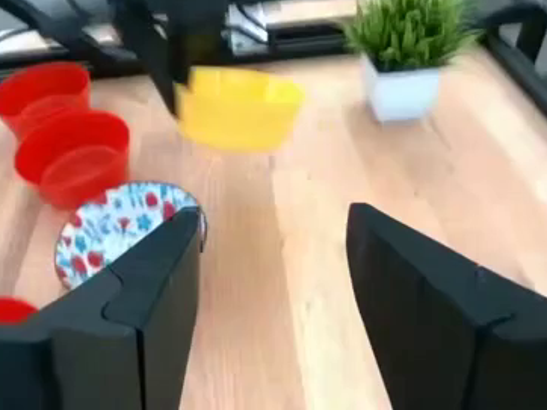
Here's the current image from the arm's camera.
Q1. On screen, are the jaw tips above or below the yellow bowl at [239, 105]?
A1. Below.

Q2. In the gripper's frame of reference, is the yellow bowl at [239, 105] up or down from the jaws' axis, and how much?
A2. Down: 5.2 cm.

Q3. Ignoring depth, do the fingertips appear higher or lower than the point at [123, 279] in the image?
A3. Higher.

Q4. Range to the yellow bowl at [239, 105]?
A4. ~37.9 cm.

